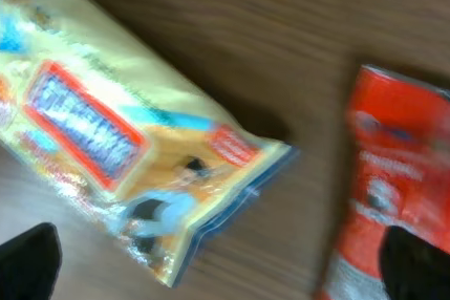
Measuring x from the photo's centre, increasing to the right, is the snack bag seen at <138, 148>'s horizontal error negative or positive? Negative.
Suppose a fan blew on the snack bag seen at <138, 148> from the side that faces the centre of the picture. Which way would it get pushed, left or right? Left.
